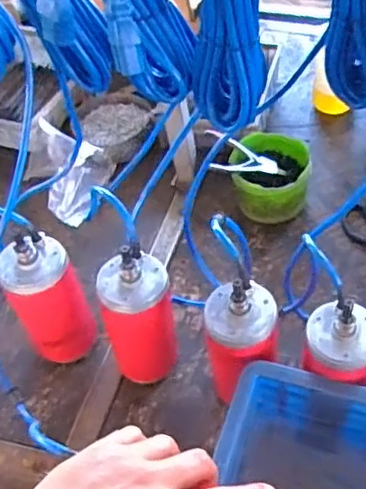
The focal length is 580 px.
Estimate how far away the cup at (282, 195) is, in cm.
86.8
